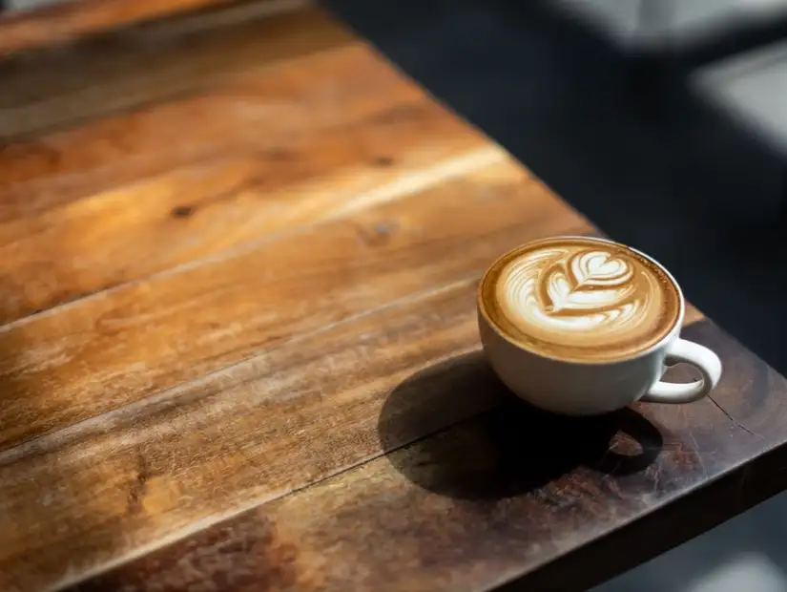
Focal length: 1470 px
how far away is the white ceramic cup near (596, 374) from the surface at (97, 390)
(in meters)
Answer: 0.260
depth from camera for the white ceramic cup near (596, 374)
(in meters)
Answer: 0.686
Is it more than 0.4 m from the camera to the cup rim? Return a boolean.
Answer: true
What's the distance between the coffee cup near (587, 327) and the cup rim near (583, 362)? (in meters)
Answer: 0.024
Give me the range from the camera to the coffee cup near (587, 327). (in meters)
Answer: 0.698
